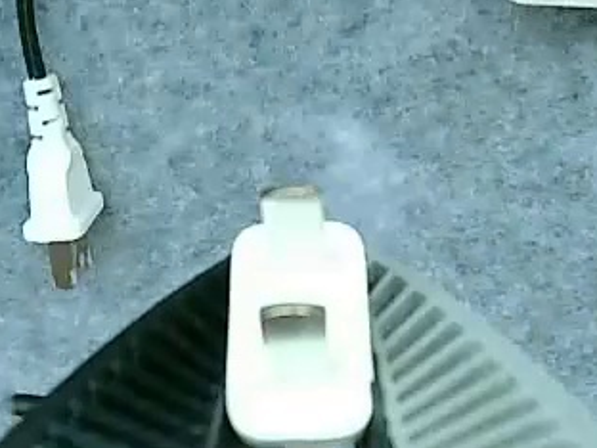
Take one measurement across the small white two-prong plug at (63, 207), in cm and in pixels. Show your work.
Real size ~ 4.6 cm
Opposite edges: (63, 98), (63, 286)
Size in the image = 286 - 98 = 188 px
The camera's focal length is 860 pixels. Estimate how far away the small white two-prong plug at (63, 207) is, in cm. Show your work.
Depth = focal length * real size / size in the image = 860 * 4.6 / 188 = 21.0 cm
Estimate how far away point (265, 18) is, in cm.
20.0
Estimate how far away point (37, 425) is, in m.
0.088
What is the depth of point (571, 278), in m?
0.230
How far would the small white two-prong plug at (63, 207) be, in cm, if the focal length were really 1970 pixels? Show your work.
Depth = focal length * real size / size in the image = 1970 * 4.6 / 188 = 48.2 cm
